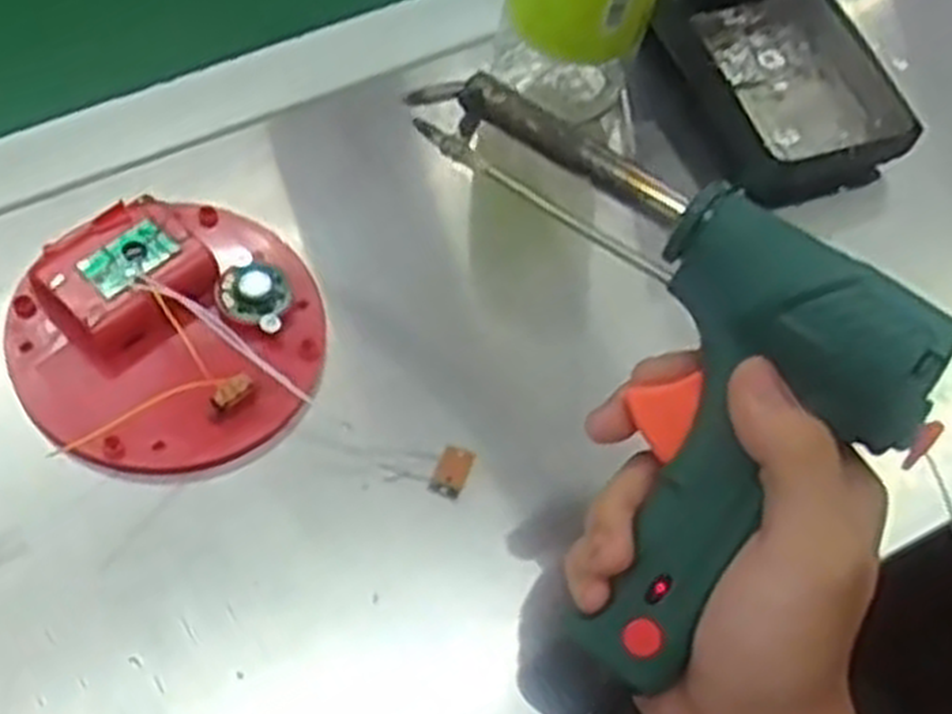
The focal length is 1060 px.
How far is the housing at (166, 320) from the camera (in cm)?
40.8
